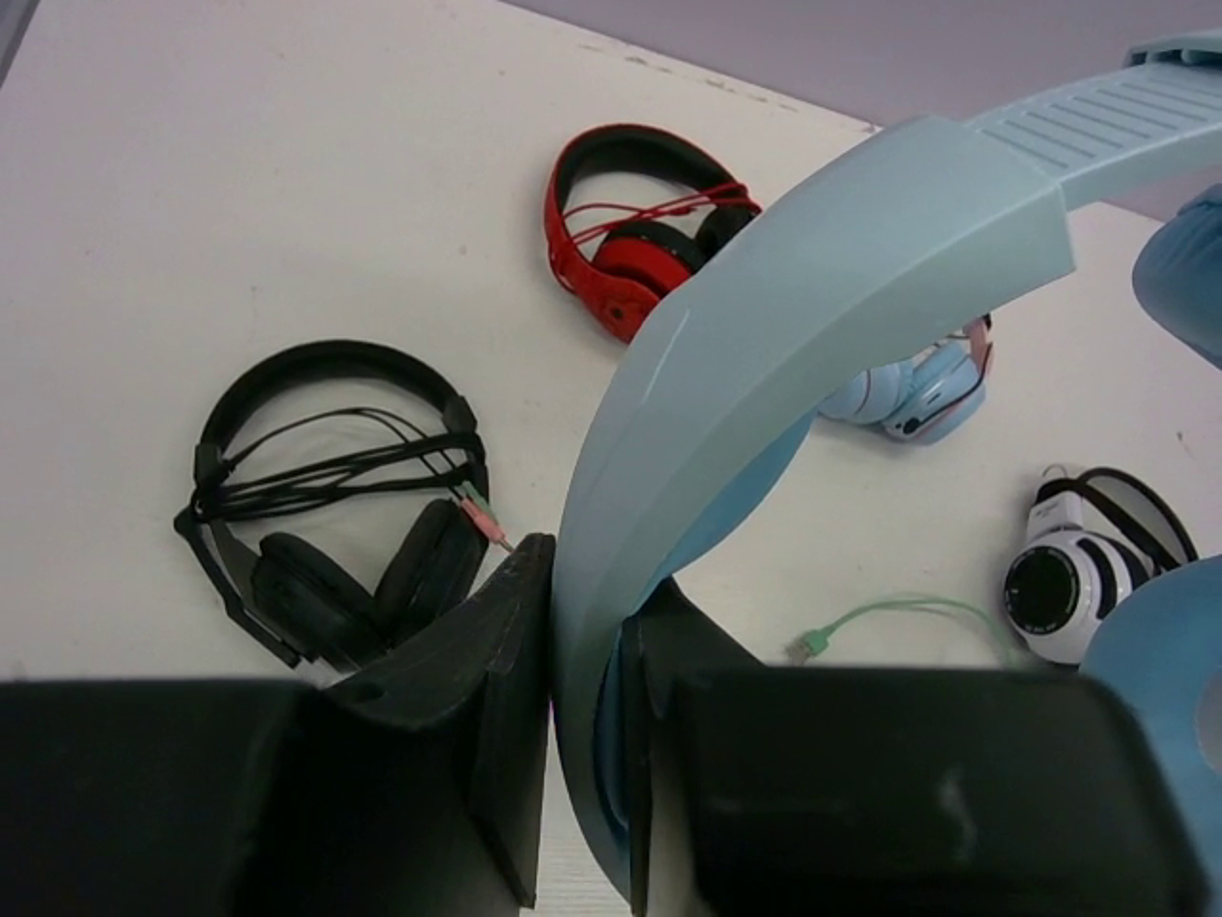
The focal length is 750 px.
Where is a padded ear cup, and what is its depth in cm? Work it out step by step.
Position in the image: (430, 574)
Opposite edges: (390, 641), (465, 517)
Size in the image = √((465 − 390)² + (641 − 517)²) = 145 px
Actual size ≈ 7.8 cm
Distance = focal length × actual size ÷ size in the image = 750 × 7.8 ÷ 145 = 40.3 cm
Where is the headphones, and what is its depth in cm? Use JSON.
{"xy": [287, 593], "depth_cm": 37.8}
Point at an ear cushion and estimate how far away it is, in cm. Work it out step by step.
Position in the image: (646, 253)
Opposite edges: (639, 281), (665, 224)
Size in the image = √((665 − 639)² + (281 − 224)²) = 63 px
Actual size ≈ 4.1 cm
Distance = focal length × actual size ÷ size in the image = 750 × 4.1 ÷ 63 = 48.8 cm
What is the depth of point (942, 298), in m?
0.078
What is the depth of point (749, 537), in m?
0.538
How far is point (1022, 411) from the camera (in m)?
0.649
